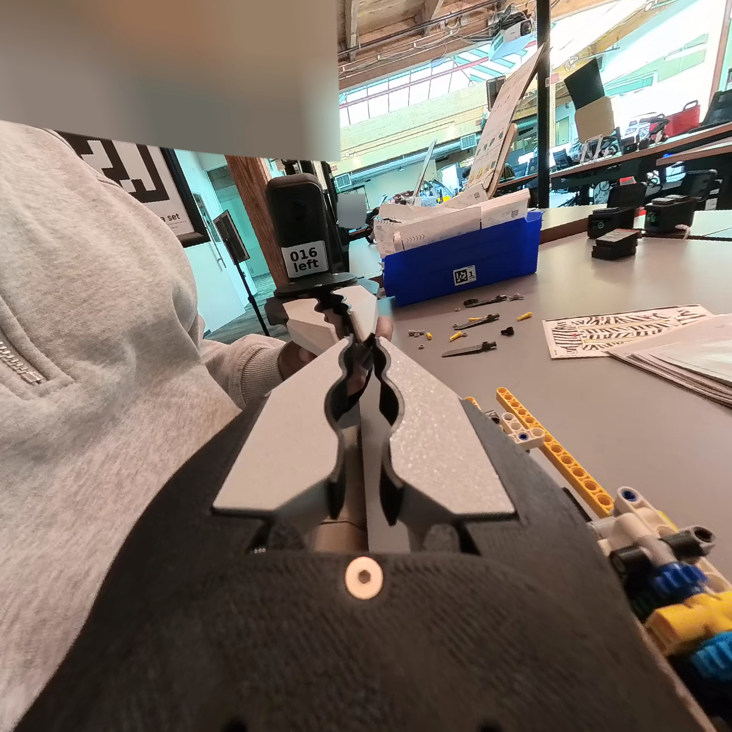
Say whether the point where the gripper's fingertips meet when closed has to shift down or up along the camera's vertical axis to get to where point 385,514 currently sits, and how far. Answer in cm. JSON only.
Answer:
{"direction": "down", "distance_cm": 5.3}

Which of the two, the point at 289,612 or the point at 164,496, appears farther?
the point at 164,496

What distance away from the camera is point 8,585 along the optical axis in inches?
4.24

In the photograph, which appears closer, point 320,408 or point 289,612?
point 289,612

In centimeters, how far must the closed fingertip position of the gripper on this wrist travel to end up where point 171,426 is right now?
14.9

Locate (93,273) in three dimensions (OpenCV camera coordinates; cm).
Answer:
(-16.8, -5.7, 18.9)

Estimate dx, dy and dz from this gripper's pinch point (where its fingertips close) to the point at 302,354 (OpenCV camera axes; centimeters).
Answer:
(-5.6, 0.4, 11.9)

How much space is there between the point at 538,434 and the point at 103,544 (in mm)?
219

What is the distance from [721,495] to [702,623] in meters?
0.123

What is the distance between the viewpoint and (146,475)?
6.66 inches

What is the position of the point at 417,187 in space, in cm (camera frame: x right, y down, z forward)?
(36.8, -126.9, 218.6)

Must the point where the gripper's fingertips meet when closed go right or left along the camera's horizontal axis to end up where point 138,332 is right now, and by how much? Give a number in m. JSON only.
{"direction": "left", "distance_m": 0.154}

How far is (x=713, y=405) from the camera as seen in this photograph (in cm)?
21.1

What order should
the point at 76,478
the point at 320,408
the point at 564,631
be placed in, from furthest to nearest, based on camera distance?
the point at 76,478 → the point at 320,408 → the point at 564,631

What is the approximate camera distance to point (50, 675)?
4.02 inches

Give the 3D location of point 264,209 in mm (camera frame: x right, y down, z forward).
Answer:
(-576, -881, 1734)

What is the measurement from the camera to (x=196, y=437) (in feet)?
0.689

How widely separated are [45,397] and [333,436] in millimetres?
156

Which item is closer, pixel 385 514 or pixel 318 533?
pixel 385 514

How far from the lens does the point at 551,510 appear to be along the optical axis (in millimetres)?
64

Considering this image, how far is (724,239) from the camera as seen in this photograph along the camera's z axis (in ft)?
1.559

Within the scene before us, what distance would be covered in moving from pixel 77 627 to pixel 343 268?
6.183ft

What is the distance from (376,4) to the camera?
164.59 inches

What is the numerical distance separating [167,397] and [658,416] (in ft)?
1.132

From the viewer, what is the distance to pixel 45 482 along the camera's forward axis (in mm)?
134

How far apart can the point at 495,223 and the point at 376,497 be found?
0.511 meters

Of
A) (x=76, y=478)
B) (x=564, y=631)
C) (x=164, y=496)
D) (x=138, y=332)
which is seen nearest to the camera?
(x=564, y=631)
